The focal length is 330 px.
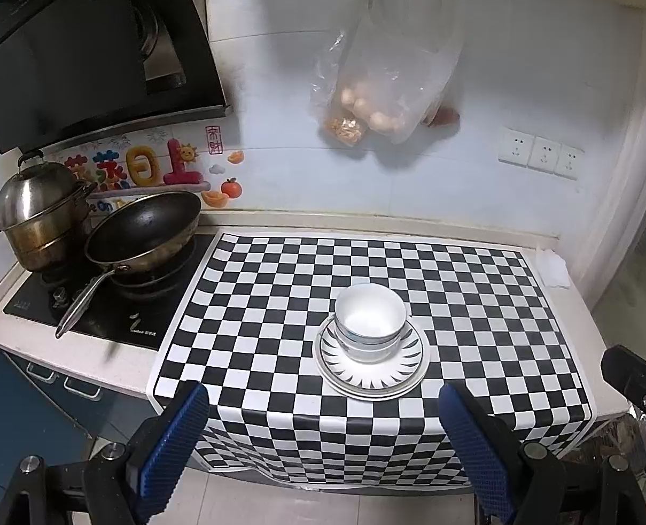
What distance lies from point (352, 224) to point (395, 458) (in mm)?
604

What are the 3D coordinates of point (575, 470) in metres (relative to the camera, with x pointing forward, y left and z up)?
(0.056, -0.072, -0.056)

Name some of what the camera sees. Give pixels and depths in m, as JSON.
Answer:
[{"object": "frying pan", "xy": [144, 234], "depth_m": 0.784}, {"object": "bowls", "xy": [369, 322], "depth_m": 0.513}, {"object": "checkered cloth", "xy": [480, 303], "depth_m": 0.673}, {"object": "plates", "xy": [372, 376], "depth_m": 0.511}]

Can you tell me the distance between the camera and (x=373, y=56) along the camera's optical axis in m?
0.571

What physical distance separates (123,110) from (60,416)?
3.689 feet

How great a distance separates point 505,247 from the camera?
33.34 inches

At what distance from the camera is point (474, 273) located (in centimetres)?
75.6

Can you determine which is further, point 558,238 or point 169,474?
point 558,238

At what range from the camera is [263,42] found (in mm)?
612

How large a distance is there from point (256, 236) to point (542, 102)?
838 mm

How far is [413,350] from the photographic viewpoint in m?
0.543

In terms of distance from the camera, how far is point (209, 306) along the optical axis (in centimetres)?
67.4

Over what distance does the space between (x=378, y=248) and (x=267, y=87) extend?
1.603ft

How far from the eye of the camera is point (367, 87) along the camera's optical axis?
61.4cm

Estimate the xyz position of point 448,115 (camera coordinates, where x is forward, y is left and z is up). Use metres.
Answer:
(0.644, -0.279, 0.335)

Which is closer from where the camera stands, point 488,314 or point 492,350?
point 492,350

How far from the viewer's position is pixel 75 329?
1.987 ft

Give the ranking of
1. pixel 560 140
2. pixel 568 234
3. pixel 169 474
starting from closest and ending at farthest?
pixel 169 474 < pixel 560 140 < pixel 568 234
